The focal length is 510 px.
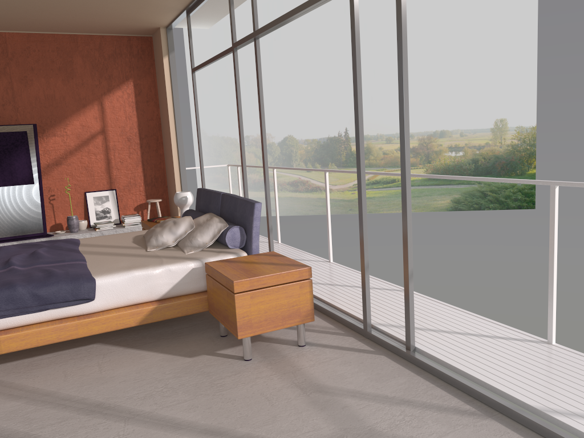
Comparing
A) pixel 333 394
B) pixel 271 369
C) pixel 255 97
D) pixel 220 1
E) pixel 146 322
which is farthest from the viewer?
pixel 255 97

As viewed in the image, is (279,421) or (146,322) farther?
(146,322)

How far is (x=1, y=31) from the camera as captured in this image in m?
7.04

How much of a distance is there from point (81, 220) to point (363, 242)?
5.56m

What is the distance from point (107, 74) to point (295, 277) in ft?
19.0

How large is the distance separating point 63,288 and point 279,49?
2216cm

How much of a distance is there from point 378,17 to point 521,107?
24.3 ft

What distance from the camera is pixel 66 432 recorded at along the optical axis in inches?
103

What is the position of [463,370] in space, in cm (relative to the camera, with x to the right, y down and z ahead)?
(97, 86, 286)

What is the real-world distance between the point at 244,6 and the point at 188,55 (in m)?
3.64

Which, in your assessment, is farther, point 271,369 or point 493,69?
point 493,69

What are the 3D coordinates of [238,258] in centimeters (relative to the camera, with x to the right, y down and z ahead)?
(-40, 29, 382)

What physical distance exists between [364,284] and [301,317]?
492mm

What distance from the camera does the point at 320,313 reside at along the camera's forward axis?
13.6ft

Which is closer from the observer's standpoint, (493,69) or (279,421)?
(279,421)

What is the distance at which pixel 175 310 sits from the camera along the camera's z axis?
12.2 ft

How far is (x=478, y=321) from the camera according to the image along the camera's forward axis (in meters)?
3.57

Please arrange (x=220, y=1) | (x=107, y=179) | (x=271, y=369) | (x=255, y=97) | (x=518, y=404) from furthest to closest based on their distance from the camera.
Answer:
1. (x=255, y=97)
2. (x=107, y=179)
3. (x=220, y=1)
4. (x=271, y=369)
5. (x=518, y=404)

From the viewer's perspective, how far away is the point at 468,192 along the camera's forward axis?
904 inches

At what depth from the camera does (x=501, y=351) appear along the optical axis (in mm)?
3075

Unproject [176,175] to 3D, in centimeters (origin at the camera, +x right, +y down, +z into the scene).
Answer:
(-177, -66, 776)

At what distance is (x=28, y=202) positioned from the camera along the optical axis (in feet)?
23.0

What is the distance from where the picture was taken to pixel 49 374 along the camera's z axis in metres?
3.32
